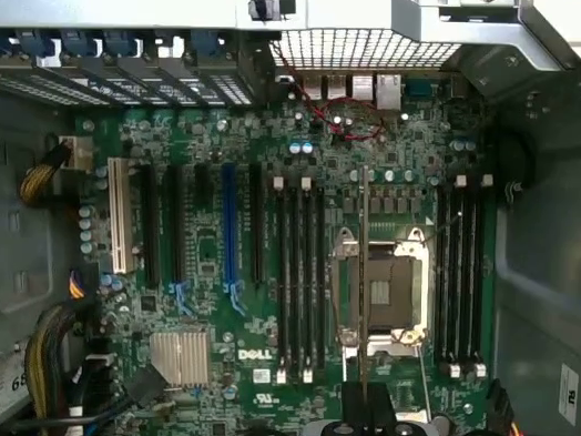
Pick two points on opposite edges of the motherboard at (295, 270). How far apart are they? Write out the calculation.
Actual span ≈ 31.1 cm
Opposite edges: (99, 286), (493, 255)
Span in the image = √((493 - 99)² + (286 - 255)²) = 395 px
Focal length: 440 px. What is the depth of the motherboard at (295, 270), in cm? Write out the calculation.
Depth = focal length · actual span / span in the image = 440 · 31.1 / 395 = 34.6 cm
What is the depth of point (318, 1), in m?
0.18
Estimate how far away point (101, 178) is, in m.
0.33
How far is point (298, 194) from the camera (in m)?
0.34
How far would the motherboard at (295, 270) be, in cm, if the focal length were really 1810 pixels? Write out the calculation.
Depth = focal length · actual span / span in the image = 1810 · 31.1 / 395 = 142.5 cm
